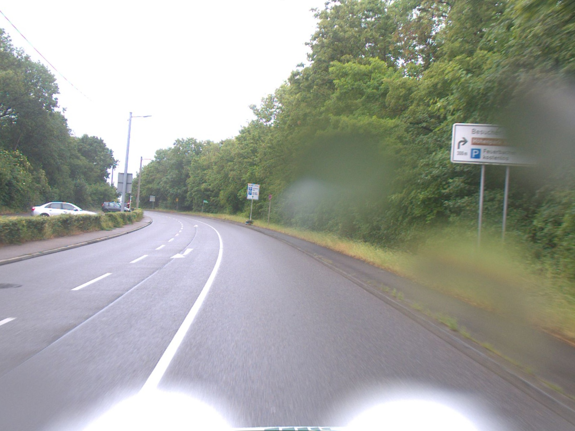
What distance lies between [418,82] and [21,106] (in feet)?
189

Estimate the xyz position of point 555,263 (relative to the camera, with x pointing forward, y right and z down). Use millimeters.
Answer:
(12763, 5854, 991)

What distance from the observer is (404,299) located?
32.3ft

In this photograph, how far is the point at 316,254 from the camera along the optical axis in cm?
2070

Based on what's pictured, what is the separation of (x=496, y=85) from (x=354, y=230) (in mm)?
16164

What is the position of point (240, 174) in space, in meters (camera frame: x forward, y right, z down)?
(77.22, -6.29, -5.17)

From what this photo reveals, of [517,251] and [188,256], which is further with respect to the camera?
[188,256]

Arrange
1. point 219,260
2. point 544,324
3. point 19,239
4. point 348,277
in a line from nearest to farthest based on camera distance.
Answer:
point 544,324 → point 348,277 → point 219,260 → point 19,239

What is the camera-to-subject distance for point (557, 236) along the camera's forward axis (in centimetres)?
1329

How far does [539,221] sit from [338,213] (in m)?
20.6

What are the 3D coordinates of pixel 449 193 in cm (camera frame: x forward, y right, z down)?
(1827, 507, -66)

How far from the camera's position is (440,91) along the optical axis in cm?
1999

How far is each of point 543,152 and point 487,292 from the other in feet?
33.5

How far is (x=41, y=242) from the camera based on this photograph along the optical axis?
2203cm

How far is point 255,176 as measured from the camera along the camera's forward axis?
72235mm

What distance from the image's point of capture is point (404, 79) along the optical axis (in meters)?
21.8

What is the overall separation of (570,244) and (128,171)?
42311 millimetres

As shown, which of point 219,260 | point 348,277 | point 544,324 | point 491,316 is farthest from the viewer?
point 219,260

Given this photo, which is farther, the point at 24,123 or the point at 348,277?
the point at 24,123

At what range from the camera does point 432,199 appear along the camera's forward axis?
18.7 meters

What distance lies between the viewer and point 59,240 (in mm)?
23978

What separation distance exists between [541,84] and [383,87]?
39.8 feet
